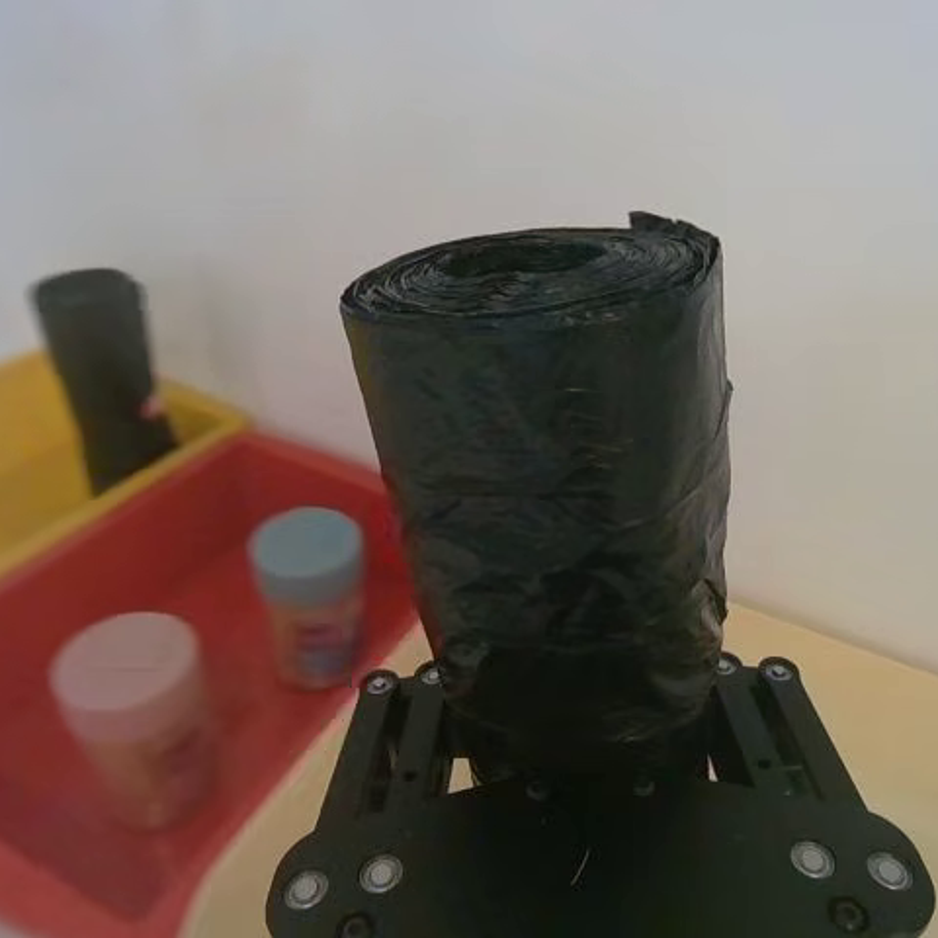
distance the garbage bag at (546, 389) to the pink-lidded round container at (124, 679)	10 inches
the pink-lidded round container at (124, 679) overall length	3 inches
